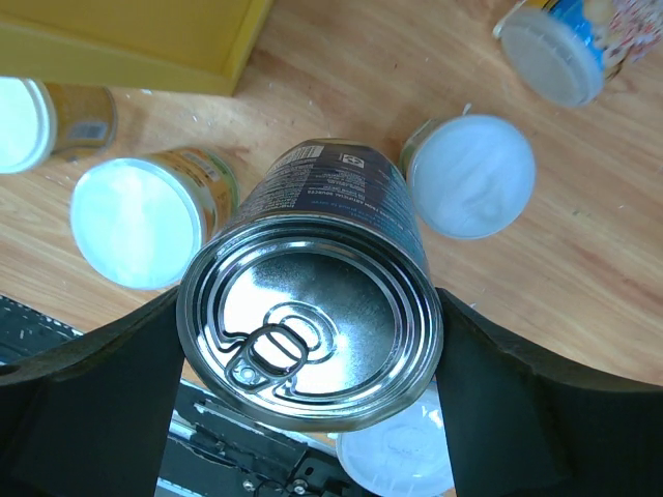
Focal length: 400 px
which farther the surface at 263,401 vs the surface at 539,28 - The surface at 539,28
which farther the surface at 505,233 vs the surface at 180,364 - The surface at 505,233
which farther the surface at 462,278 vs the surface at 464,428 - The surface at 462,278
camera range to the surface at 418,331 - 114 millimeters
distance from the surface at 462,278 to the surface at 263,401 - 227 millimeters
